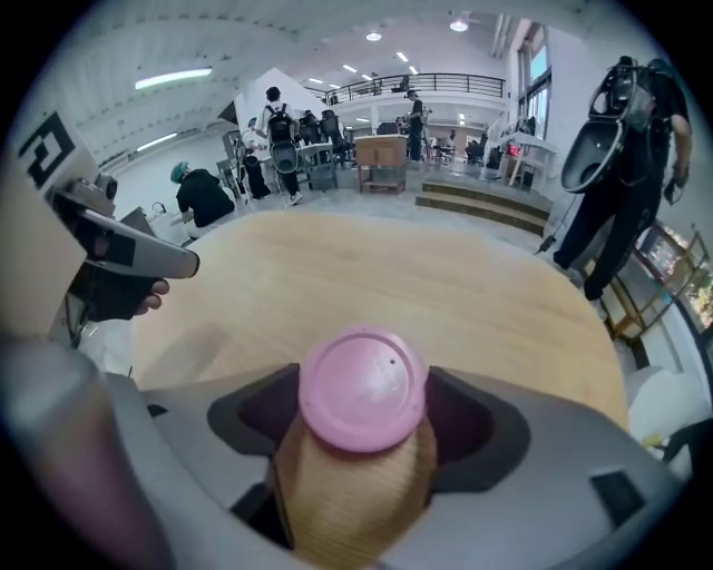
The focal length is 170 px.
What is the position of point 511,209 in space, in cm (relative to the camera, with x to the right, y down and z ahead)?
(162.5, -81.7, 136.8)

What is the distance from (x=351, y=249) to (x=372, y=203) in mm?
1813

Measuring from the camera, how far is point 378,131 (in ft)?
7.785

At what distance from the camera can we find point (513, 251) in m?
0.229

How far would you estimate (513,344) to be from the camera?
0.412 ft

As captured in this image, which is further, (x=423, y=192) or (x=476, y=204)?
(x=423, y=192)

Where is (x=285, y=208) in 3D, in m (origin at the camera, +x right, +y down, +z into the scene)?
(-1.026, -1.034, 2.047)

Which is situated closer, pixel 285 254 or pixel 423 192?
pixel 285 254

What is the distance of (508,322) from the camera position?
0.143 meters

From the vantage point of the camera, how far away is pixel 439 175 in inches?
74.91

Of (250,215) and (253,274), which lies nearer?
(253,274)

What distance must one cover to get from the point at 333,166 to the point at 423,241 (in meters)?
2.962

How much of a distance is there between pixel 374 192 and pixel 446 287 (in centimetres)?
241.1

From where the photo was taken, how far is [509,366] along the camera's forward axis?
0.368ft

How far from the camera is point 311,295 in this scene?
197 millimetres

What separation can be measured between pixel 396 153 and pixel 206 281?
7.248ft

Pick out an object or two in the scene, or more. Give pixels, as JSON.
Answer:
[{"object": "pink-lidded cup", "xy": [362, 387]}]

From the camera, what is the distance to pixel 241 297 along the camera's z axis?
206 millimetres
